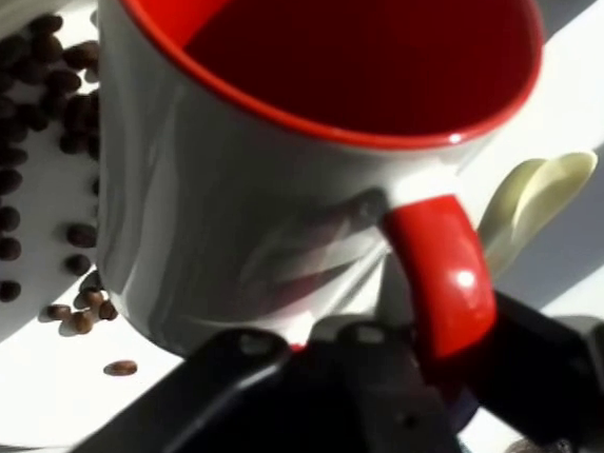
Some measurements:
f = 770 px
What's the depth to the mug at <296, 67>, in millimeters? 185 mm
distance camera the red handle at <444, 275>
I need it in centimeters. 12.9 cm
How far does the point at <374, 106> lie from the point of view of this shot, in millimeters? 179 mm
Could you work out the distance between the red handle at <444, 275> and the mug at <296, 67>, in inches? 3.0 in
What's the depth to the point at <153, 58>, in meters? 0.116 m
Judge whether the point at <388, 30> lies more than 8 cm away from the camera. yes
